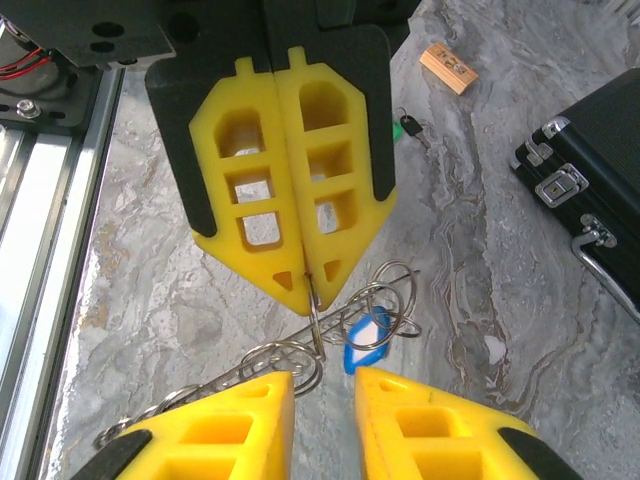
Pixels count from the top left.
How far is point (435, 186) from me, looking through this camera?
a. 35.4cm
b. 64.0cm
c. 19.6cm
a.
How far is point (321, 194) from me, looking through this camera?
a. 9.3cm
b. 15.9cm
a.
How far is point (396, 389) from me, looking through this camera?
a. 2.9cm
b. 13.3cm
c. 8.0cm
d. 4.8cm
c.
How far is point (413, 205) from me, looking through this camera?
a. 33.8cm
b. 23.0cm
a.
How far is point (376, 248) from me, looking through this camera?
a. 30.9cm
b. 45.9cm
a.
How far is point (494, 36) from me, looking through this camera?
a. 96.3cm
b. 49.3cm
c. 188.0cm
b.
